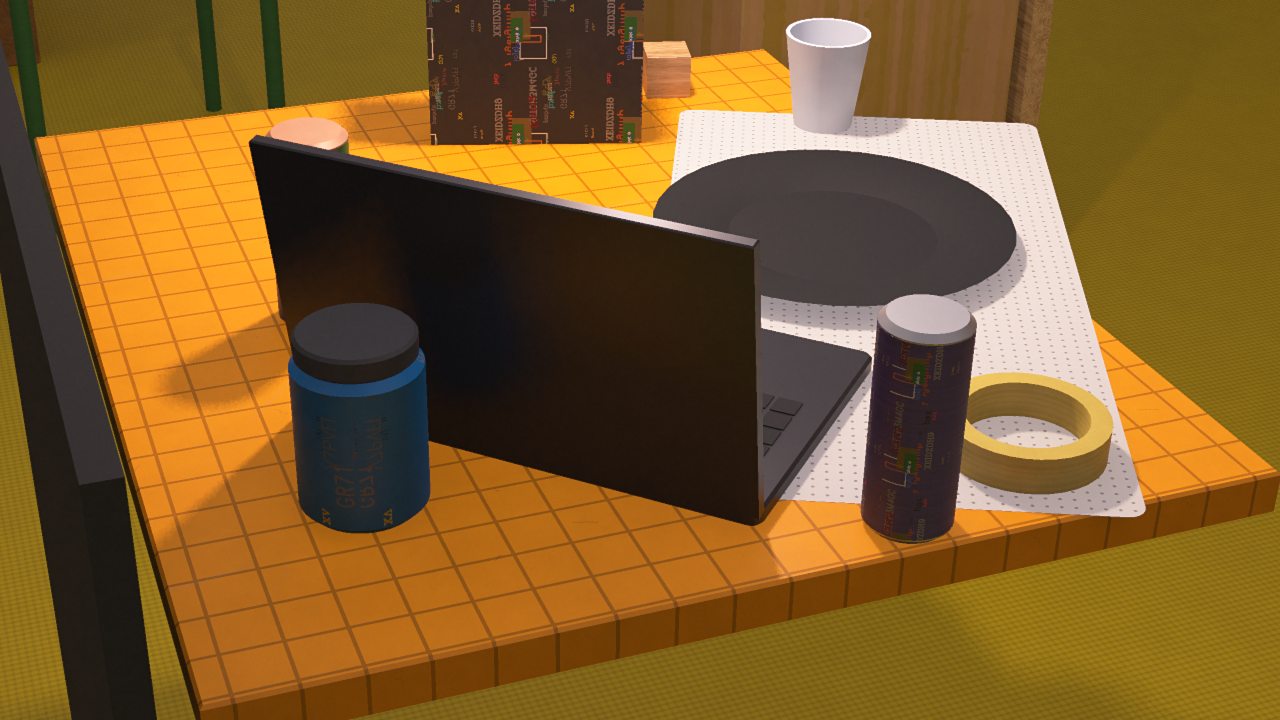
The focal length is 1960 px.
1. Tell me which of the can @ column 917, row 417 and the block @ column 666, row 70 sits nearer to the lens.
the can
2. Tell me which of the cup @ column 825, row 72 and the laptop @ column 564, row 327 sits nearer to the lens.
the laptop
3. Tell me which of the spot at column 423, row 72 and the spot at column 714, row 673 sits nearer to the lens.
the spot at column 714, row 673
